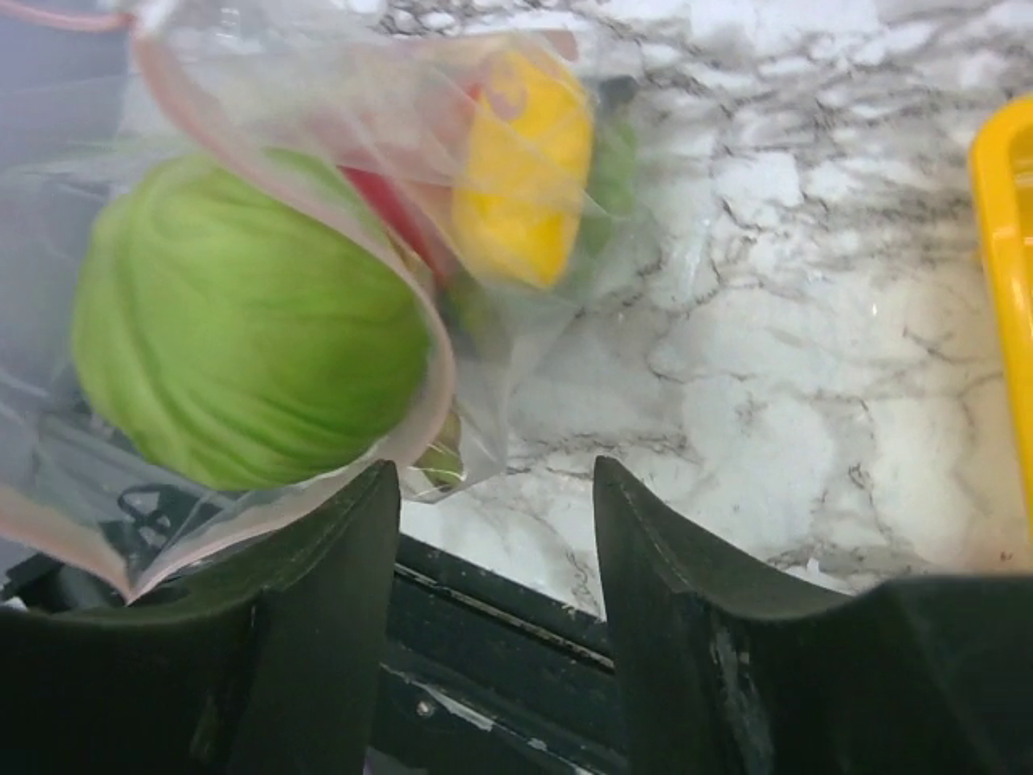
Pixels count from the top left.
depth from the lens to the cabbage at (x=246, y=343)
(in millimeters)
It's roughly 152 millimeters from the lens.
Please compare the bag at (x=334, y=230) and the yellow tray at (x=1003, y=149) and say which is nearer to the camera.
The bag.
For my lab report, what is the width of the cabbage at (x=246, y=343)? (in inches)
I'd estimate 3.5 inches.
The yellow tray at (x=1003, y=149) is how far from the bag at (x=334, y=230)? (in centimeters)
They're about 24.6 centimeters apart.
